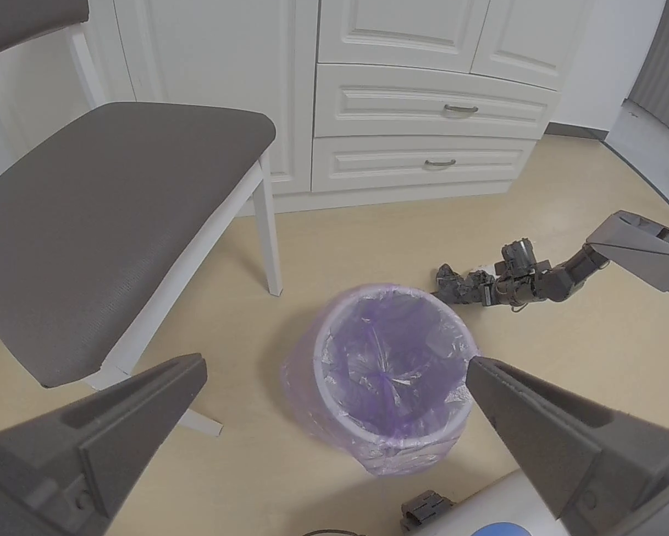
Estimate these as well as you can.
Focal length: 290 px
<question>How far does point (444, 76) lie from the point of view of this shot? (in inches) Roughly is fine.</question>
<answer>22</answer>
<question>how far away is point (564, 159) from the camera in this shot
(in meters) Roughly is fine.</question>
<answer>1.30</answer>
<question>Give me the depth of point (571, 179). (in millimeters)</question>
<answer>1163</answer>
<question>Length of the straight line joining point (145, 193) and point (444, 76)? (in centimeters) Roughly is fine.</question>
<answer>69</answer>
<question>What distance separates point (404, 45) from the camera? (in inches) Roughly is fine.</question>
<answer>20</answer>
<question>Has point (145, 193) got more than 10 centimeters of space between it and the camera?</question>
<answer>Yes.</answer>
